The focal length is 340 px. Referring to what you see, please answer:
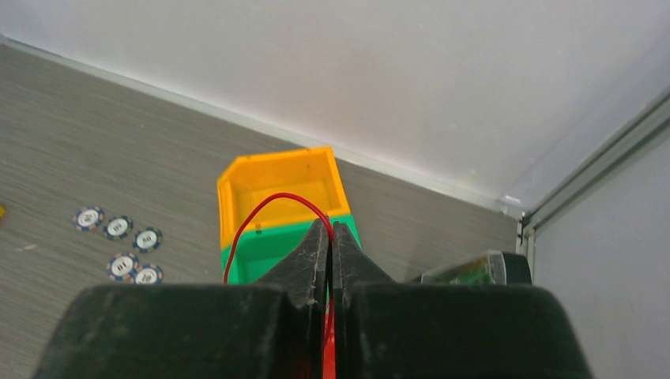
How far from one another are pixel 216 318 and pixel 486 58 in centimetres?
46.3

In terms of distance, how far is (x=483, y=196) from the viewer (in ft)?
1.96

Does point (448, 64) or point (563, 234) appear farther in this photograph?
point (563, 234)

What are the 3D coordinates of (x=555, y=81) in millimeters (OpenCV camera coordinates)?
(263, -132, 409)

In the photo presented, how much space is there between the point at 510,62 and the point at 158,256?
0.53 m

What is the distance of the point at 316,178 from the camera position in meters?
0.57

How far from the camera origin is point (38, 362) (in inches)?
15.91

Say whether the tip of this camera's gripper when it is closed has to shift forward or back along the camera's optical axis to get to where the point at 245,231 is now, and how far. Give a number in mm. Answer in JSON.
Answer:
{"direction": "forward", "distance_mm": 284}

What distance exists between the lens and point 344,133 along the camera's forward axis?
608 millimetres

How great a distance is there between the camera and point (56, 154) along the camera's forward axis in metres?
0.57

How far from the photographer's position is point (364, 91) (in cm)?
51.8

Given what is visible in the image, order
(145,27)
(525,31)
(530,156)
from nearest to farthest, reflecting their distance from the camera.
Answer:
(525,31), (530,156), (145,27)

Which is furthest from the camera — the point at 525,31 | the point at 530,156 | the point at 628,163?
the point at 530,156

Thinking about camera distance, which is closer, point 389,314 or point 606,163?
point 389,314

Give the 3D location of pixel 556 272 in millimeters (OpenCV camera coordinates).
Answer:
(321, 119, 495)

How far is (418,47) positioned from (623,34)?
0.21 metres

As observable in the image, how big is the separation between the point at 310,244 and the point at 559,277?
1.651ft

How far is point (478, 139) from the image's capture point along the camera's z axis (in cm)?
51.4

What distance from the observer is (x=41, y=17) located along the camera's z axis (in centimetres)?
64.7

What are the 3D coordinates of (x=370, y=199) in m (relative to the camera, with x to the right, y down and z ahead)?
(0.056, 0.015, 0.568)

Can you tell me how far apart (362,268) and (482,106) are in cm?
44.6

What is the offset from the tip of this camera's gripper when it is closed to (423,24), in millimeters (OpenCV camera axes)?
(108, -218, 260)

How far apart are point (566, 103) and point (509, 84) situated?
2.94 inches

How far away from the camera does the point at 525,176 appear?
539mm

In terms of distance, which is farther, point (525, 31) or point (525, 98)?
point (525, 98)

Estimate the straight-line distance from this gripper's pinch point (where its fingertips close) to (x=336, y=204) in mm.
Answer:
339

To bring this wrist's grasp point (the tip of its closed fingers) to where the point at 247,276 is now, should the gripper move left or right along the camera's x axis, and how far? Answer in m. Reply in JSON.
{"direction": "left", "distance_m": 0.121}
